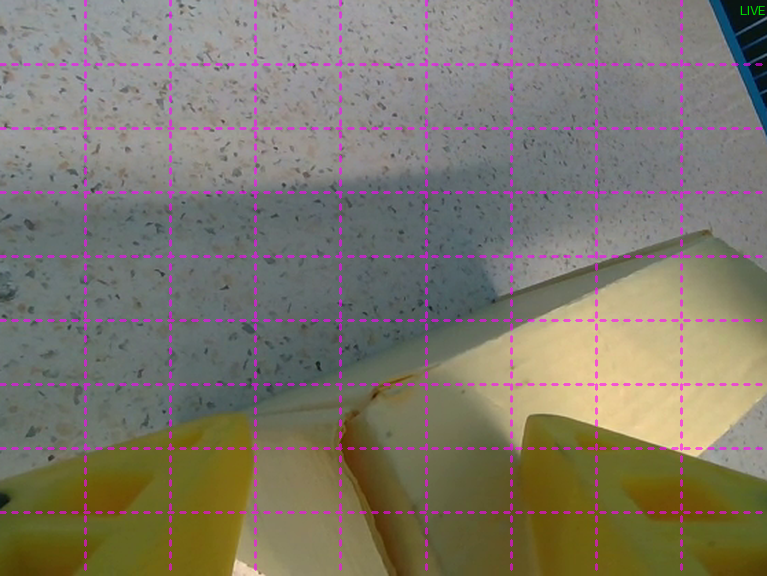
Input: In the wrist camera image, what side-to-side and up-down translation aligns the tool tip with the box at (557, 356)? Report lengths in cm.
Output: Right by 3.5 centimeters, then up by 0.3 centimeters
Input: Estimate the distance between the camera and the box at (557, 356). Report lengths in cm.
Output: 10.9 centimeters
